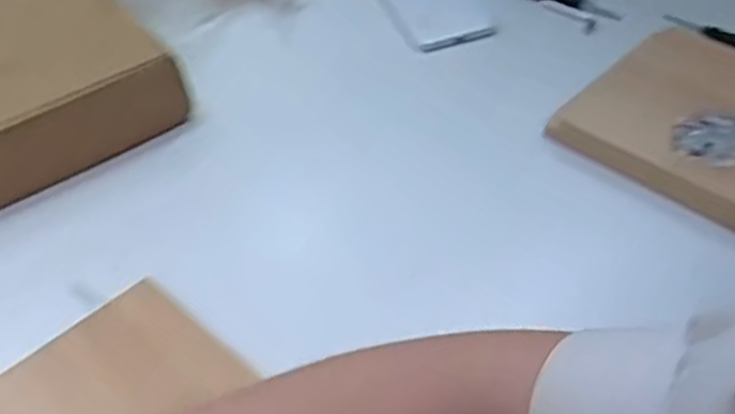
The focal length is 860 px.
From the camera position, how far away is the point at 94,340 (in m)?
0.49

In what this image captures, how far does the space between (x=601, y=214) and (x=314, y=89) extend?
268 millimetres

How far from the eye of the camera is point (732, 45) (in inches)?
26.88

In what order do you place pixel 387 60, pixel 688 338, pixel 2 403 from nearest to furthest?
pixel 688 338, pixel 2 403, pixel 387 60

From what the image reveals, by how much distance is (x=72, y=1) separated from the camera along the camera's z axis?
67.4 centimetres

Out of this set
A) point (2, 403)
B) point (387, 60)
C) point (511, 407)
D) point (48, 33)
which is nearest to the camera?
point (511, 407)

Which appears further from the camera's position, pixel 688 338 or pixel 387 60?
pixel 387 60

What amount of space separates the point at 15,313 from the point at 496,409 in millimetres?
350

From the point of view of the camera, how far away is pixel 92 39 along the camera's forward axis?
63.1 centimetres

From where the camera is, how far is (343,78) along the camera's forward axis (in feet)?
2.40

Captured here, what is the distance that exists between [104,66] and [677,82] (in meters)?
0.41

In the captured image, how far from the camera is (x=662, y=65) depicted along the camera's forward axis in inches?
25.45

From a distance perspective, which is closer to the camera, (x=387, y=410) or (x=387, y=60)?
(x=387, y=410)

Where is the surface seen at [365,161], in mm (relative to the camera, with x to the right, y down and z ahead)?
(-1, -40, 739)

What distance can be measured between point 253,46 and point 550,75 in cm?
25.4

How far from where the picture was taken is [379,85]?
2.387 feet

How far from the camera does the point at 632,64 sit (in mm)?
646

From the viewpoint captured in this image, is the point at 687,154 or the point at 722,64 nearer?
the point at 687,154

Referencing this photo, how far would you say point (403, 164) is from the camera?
732mm

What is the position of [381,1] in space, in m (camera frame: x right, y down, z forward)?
(0.013, -0.182, 0.761)

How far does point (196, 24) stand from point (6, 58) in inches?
6.62

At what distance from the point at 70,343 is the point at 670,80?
0.46m

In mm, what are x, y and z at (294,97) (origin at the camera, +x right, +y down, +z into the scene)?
(-62, -93, 738)
